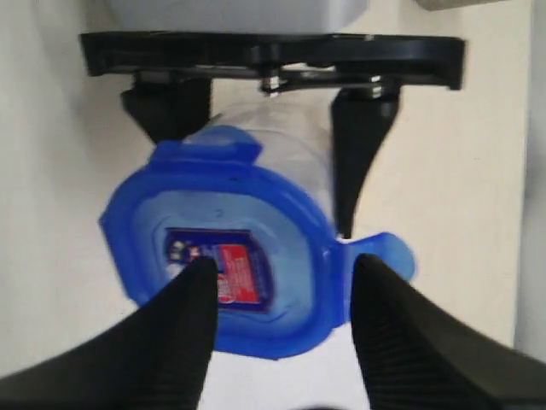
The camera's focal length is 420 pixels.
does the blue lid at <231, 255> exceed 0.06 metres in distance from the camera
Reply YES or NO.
YES
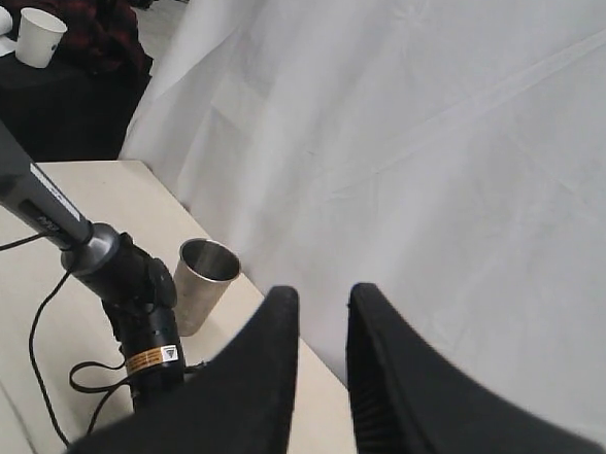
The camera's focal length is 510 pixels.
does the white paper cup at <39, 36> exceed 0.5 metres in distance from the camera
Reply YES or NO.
YES
